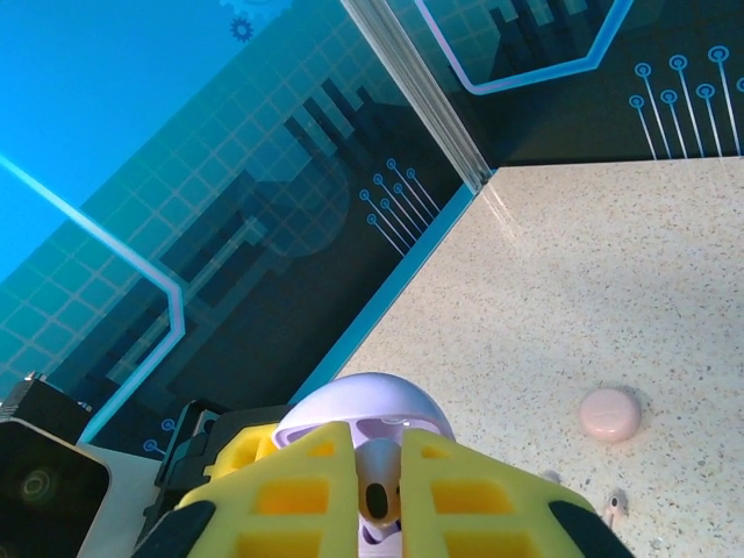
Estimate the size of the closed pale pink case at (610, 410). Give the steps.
Real size ~ 4.6 cm
Edges: (610, 388), (610, 442)
Apparent size = 442 - 388 = 54 px
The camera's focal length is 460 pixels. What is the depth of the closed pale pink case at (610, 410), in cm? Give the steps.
Depth = focal length * real size / apparent size = 460 * 4.6 / 54 = 39.2 cm
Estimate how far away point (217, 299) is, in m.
0.67
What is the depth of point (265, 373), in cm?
72.6
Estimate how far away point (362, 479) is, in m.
0.08
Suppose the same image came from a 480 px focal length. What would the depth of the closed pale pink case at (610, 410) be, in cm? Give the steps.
Depth = focal length * real size / apparent size = 480 * 4.6 / 54 = 40.9 cm
